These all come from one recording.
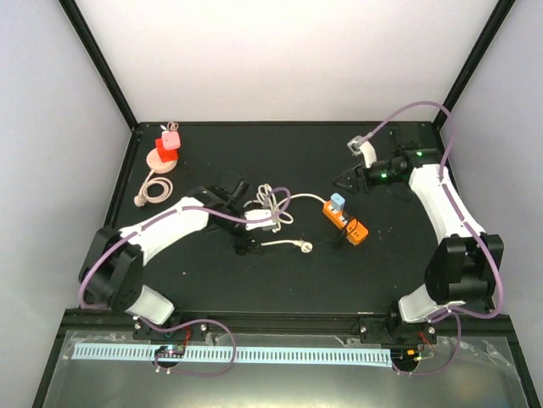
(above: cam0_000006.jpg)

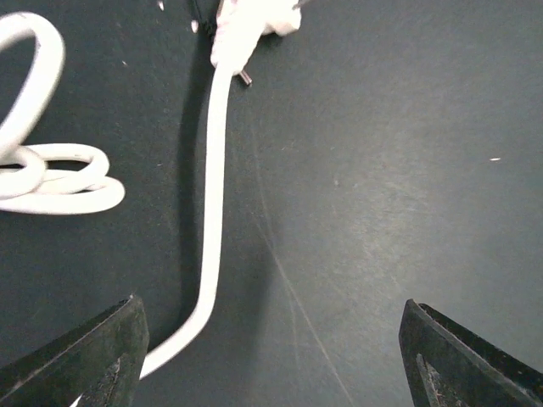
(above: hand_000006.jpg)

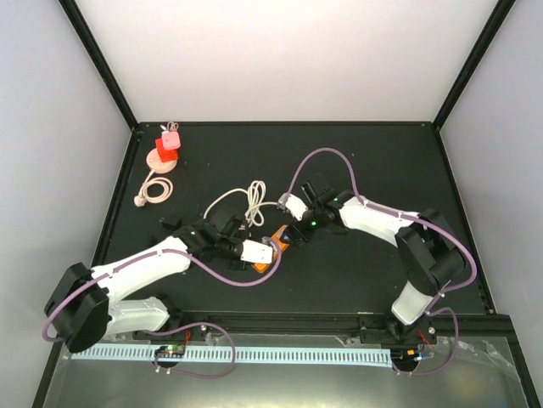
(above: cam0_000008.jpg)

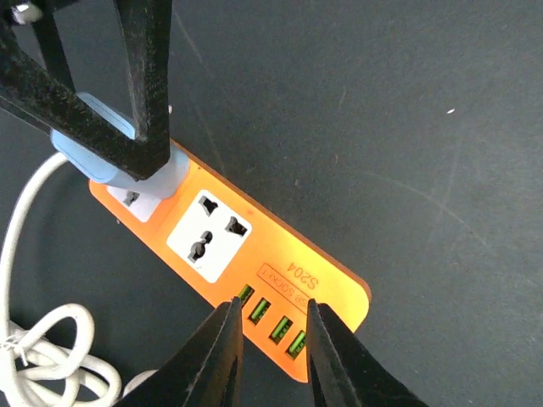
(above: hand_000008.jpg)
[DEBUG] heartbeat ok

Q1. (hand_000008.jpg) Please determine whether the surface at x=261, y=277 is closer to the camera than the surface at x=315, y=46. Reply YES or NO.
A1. YES

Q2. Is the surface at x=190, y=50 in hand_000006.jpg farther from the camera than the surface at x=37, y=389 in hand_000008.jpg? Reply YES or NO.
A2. NO

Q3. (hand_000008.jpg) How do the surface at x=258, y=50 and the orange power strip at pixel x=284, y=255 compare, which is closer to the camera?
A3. the orange power strip at pixel x=284, y=255

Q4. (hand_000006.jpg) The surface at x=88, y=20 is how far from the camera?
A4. ~6 inches

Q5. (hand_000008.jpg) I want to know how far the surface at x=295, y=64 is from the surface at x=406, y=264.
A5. ~5 inches

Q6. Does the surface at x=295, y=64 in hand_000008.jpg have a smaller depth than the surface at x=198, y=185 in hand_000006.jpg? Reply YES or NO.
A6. NO

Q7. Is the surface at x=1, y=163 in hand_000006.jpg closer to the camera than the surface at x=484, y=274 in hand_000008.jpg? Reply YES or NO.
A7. YES

